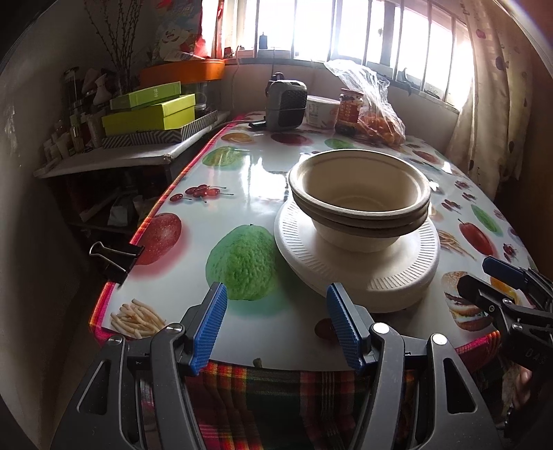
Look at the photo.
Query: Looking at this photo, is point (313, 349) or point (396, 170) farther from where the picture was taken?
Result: point (396, 170)
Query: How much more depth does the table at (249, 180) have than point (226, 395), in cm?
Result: roughly 18.7 centimetres
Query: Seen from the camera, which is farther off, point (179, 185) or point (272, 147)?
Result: point (272, 147)
